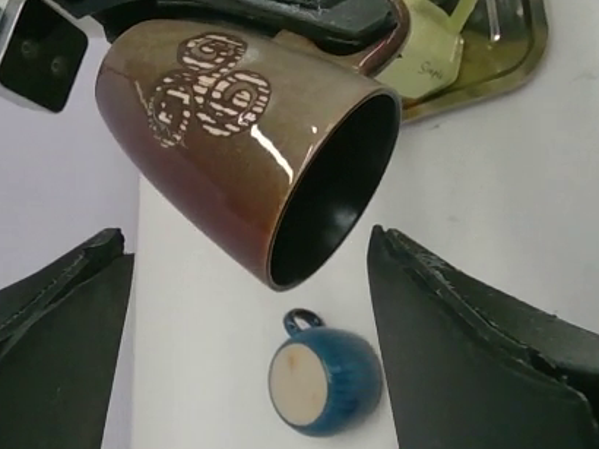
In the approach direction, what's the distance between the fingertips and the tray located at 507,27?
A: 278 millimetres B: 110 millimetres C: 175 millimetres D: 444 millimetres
A: 278 millimetres
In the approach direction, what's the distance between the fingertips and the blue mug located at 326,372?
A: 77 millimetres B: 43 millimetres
A: 77 millimetres
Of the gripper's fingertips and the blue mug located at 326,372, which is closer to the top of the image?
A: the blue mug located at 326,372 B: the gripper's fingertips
B: the gripper's fingertips
